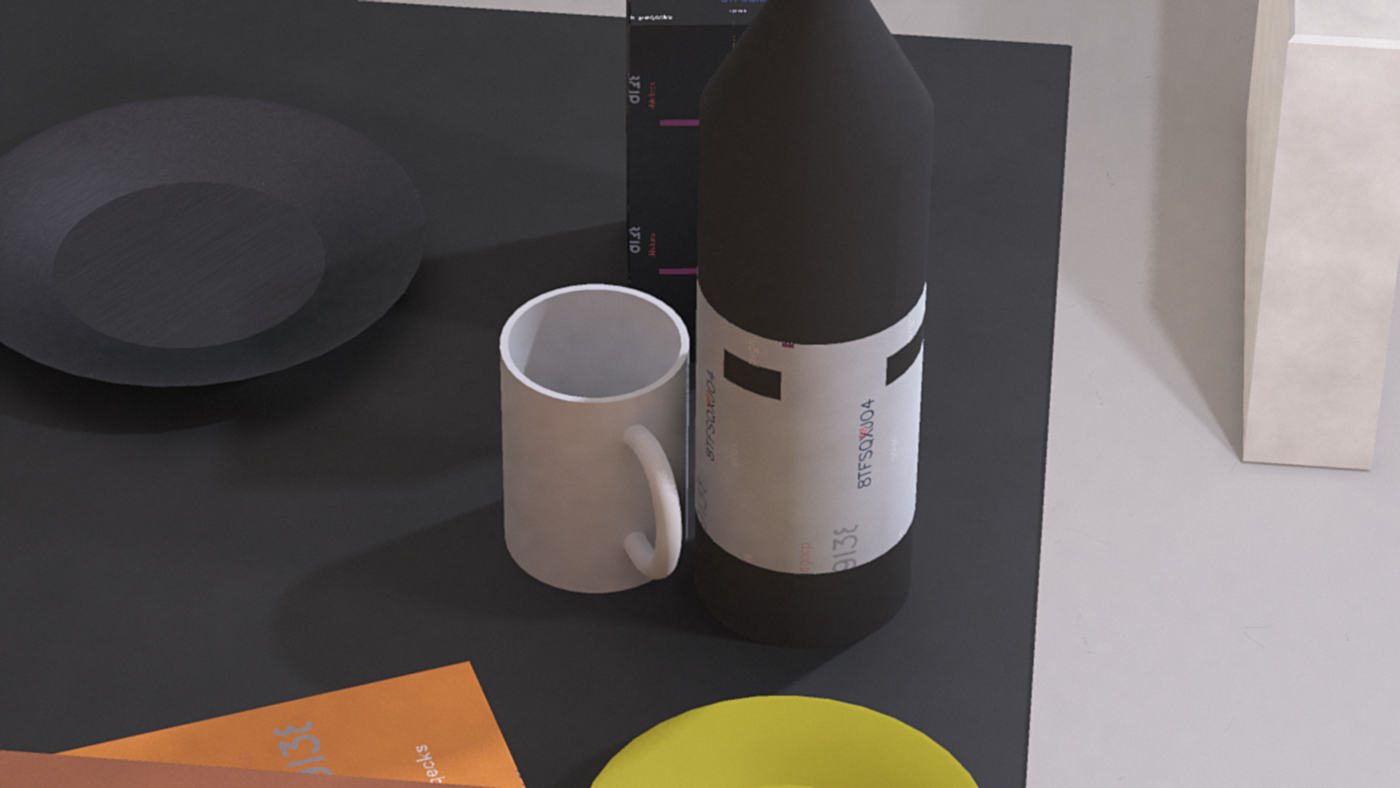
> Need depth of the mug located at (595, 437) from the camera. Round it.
1.8 m
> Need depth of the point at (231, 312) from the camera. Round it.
2.0 m
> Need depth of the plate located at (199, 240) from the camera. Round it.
2.0 m
